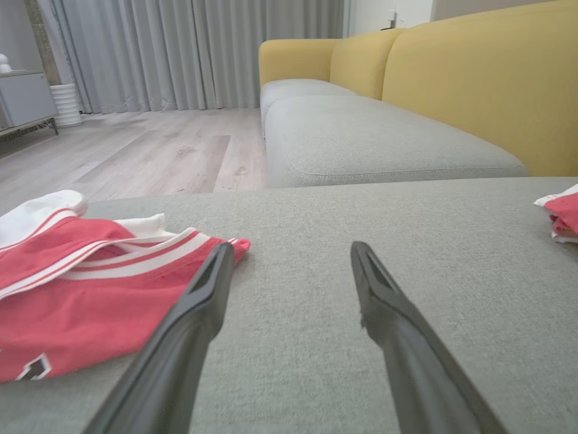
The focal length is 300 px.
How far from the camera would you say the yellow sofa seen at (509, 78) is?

In this image, the depth of the yellow sofa seen at (509, 78) is roughly 29.5 inches.

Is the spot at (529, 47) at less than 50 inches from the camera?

Yes.

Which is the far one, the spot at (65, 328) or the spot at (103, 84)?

Ranking the spot at (65, 328) and the spot at (103, 84) by depth, the farther comes out as the spot at (103, 84).

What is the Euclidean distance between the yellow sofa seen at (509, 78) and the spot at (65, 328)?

A straight line from the yellow sofa seen at (509, 78) to the spot at (65, 328) would be 39.6 inches long.

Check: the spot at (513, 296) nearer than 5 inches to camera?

No.

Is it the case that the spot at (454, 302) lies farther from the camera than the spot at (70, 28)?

No.

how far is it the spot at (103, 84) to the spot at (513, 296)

Straight-line distance, the spot at (103, 84) to the spot at (513, 296): 160.7 inches.

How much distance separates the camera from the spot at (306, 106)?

The distance between the lens and the spot at (306, 106) is 46.4 inches.

